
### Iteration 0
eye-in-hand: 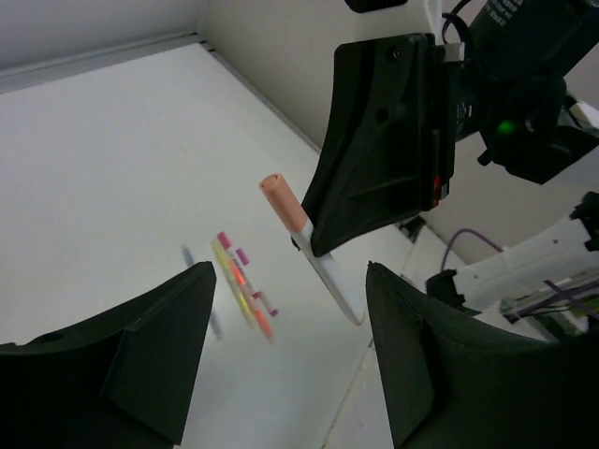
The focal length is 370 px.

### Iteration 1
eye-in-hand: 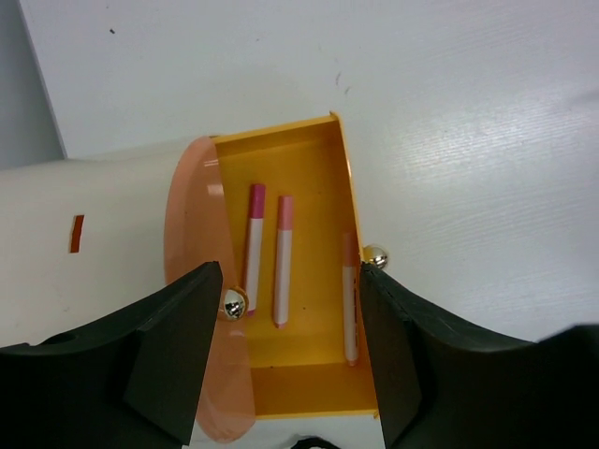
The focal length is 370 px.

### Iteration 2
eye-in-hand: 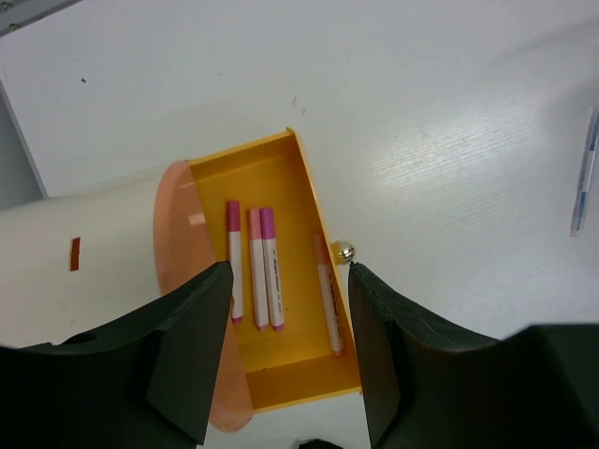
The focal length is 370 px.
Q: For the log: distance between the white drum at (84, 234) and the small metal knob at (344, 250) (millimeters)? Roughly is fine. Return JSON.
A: {"value_mm": 196}
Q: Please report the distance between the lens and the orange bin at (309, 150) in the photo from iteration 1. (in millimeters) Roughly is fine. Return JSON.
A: {"value_mm": 316}
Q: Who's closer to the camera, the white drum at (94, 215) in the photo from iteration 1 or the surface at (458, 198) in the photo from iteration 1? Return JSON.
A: {"value": "white drum at (94, 215) in the photo from iteration 1"}
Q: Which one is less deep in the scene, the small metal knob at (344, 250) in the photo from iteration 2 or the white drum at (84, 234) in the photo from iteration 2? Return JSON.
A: {"value": "white drum"}
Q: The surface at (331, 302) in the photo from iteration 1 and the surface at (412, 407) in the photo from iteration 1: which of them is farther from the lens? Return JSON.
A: {"value": "surface at (331, 302) in the photo from iteration 1"}
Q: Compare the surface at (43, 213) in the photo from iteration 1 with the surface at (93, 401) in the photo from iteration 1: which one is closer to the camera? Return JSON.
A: {"value": "surface at (93, 401) in the photo from iteration 1"}
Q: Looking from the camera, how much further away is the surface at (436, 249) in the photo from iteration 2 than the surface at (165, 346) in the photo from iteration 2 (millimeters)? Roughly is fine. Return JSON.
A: {"value_mm": 367}
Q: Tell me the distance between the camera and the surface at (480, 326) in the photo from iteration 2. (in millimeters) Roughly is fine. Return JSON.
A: {"value_mm": 453}
